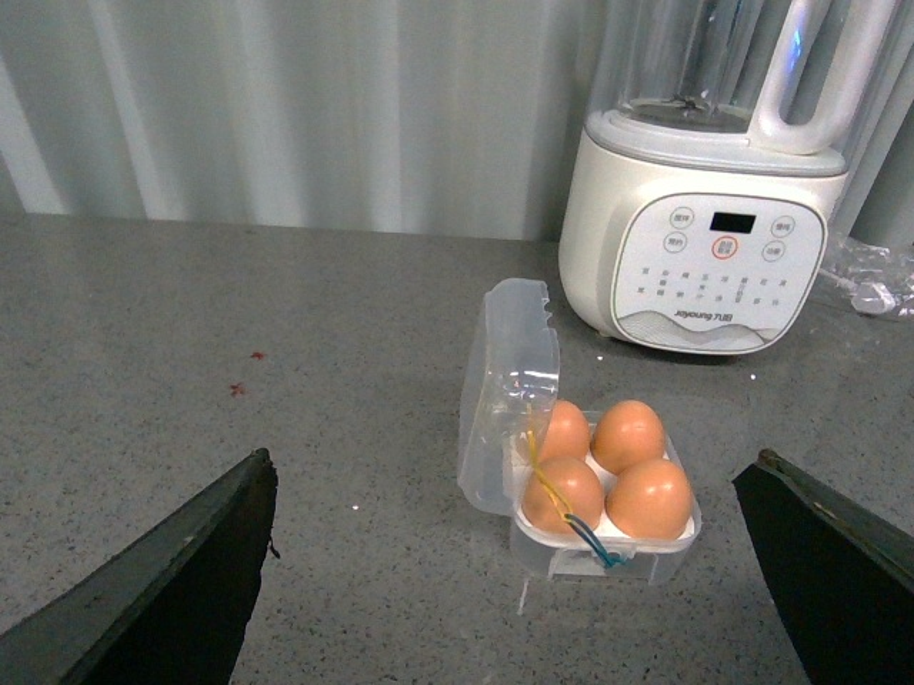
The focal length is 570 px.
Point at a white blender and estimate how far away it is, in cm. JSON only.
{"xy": [706, 193], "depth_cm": 40.5}
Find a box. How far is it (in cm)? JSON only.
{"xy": [509, 396], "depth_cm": 24.8}
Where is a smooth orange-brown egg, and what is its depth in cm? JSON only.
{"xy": [569, 474], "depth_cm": 28.8}
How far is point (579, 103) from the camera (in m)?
0.630
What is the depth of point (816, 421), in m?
0.437
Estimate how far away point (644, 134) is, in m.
0.436
